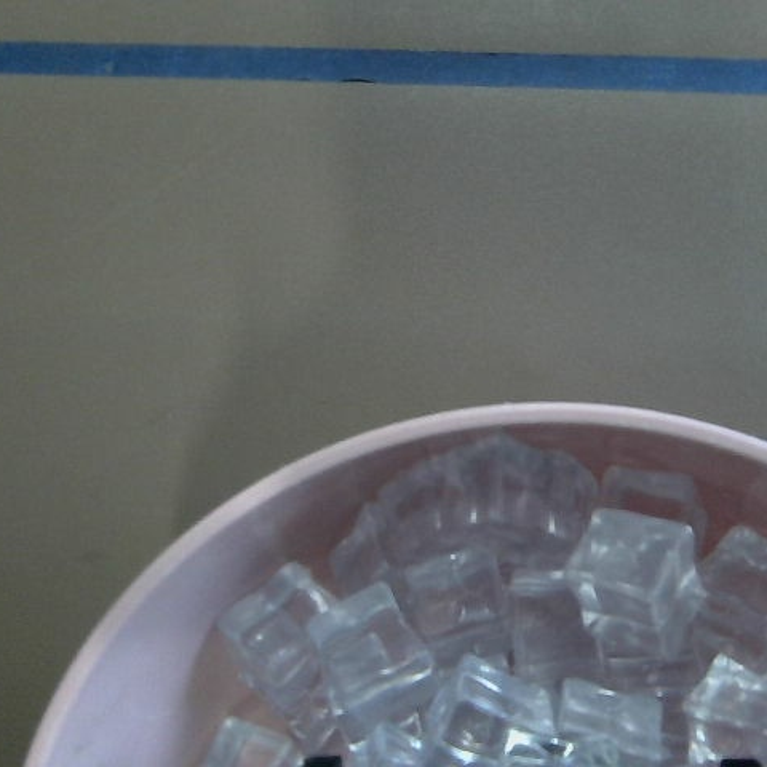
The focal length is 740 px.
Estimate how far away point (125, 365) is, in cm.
23.1
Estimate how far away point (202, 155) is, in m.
0.228
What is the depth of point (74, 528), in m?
0.234
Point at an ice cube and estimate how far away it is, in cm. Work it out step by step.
Position in the image: (379, 667)
Edge pixels: (339, 603), (399, 718)
Apparent span = sqrt((399 - 339)^2 + (718 - 603)^2) = 130 px
Real span ≈ 2.9 cm
Depth = focal length * real span / apparent span = 740 * 2.9 / 130 = 16.5 cm
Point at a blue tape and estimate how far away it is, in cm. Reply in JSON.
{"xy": [88, 59], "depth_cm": 22.9}
